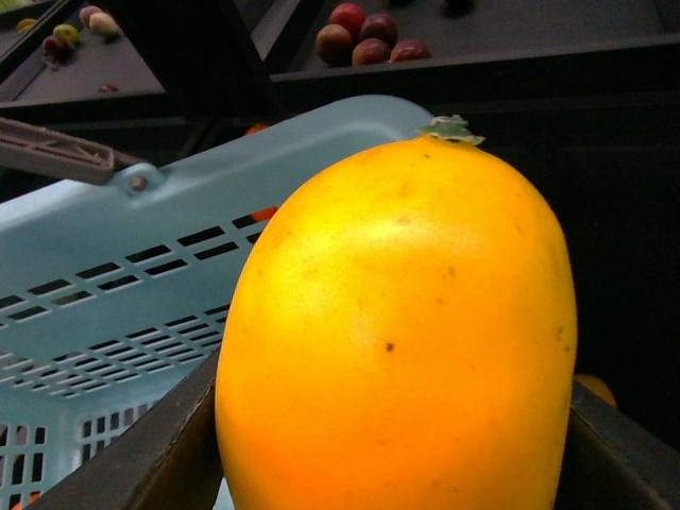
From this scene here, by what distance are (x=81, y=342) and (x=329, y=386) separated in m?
0.28

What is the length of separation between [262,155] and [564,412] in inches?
5.90

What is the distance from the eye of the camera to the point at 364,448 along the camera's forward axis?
0.06m

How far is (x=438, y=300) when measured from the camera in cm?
6.2

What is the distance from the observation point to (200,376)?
0.270ft

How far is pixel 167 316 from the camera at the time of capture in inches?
10.42

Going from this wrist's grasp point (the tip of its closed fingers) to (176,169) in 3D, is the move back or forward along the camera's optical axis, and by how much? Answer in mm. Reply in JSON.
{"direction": "forward", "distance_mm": 92}

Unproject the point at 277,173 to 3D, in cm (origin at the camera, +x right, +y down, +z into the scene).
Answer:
(-2.7, -3.8, 18.5)

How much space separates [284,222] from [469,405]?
42 millimetres

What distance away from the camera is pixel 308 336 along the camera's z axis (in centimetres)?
6.4

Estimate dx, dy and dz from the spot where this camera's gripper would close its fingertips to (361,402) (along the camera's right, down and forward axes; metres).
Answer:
(-0.005, -0.002, -0.040)

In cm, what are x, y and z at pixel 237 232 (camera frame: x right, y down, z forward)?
(-5.1, -1.4, 21.0)

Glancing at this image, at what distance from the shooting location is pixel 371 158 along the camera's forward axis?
0.249 feet

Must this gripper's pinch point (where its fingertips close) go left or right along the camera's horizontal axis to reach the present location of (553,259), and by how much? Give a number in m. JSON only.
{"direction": "right", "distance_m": 0.027}

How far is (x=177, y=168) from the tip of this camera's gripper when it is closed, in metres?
0.14

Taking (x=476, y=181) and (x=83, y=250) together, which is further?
(x=83, y=250)

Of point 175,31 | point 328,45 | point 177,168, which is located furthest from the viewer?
point 328,45

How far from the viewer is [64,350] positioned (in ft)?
0.93

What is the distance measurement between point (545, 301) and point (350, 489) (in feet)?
0.13

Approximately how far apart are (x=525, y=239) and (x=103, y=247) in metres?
0.20

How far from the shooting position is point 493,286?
0.06 metres

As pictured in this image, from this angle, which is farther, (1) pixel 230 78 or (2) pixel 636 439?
(1) pixel 230 78

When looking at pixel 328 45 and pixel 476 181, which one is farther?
pixel 328 45

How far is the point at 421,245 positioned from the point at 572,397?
4.6 centimetres

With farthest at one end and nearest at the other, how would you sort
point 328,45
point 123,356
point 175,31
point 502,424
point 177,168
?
point 328,45, point 175,31, point 123,356, point 177,168, point 502,424

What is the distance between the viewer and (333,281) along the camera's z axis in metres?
0.07

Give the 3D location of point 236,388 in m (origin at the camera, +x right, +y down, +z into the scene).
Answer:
(-0.017, 0.021, 0.069)
